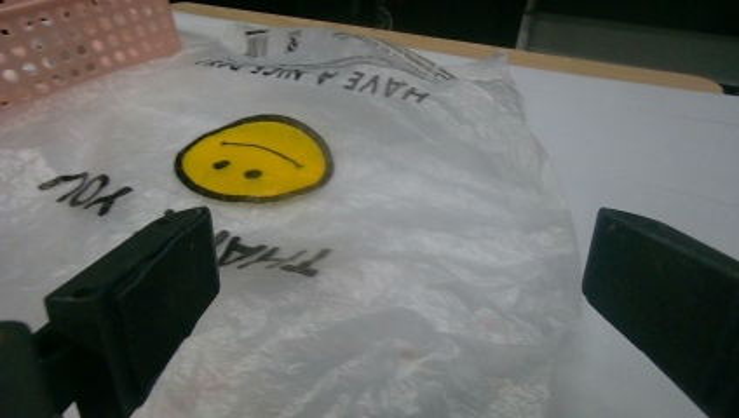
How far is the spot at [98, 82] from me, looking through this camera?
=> Around 35.6 centimeters.
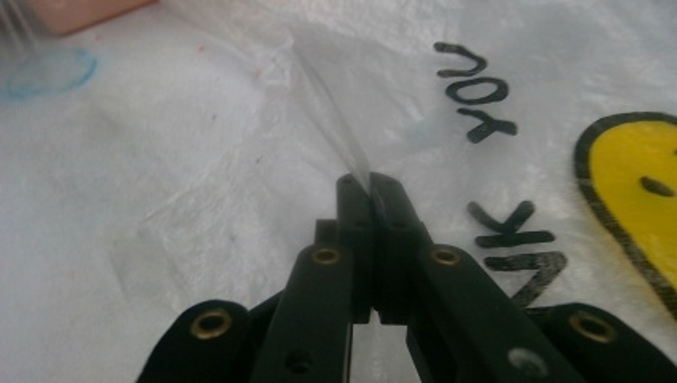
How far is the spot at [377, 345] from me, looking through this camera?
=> Around 11.0 centimeters.
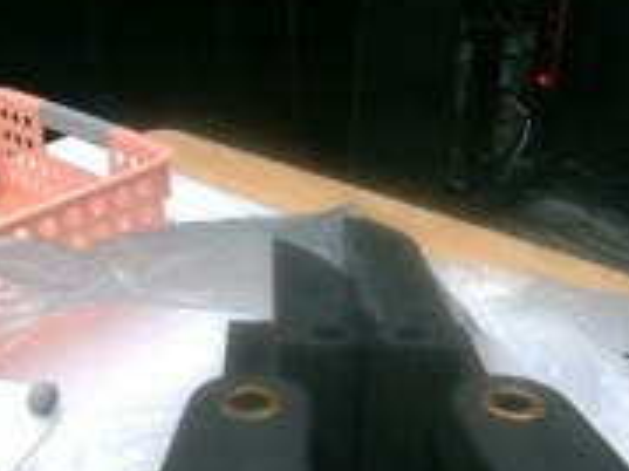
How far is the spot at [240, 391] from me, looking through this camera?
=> Around 7.4 centimeters.
